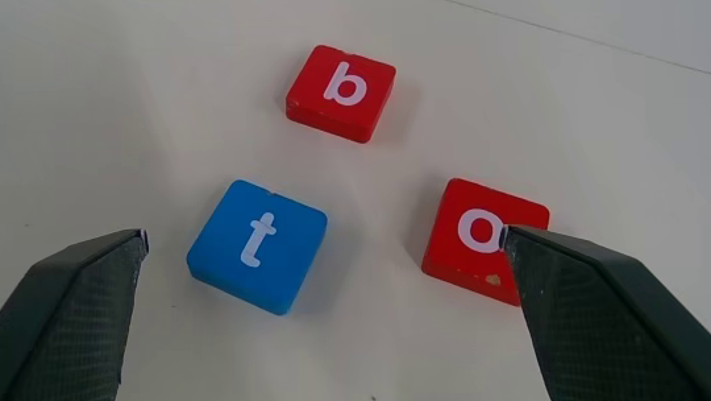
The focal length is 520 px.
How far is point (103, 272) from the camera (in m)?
0.081
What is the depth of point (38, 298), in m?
0.068
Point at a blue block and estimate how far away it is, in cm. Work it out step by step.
Location: (257, 246)
Edge pixels: (208, 222), (309, 268)
Span in pixels = √((309 - 208)² + (268 - 222)²) = 111 px
Real span ≈ 3.1 cm
Distance = focal length · real span / span in pixels = 520 · 3.1 / 111 = 14.5 cm
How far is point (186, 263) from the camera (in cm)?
14.9
